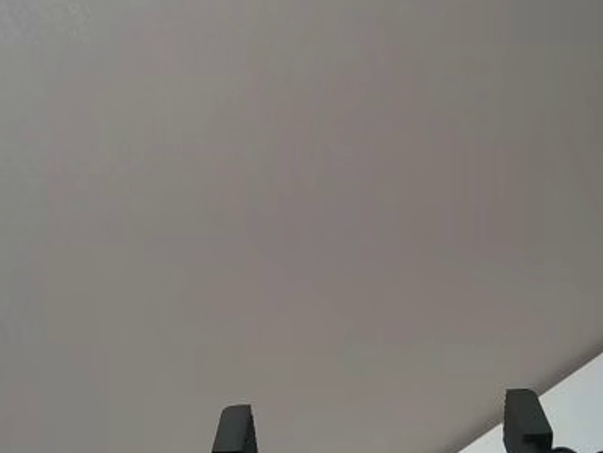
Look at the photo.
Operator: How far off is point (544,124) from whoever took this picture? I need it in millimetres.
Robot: ~442mm.
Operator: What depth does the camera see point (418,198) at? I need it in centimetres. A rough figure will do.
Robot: ~40cm.
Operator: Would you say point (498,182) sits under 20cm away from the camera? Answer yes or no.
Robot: No.
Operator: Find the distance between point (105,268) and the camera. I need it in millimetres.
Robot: ~323mm.
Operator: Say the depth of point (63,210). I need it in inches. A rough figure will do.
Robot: ~12in.
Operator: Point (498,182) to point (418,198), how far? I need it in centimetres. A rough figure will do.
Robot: ~7cm.
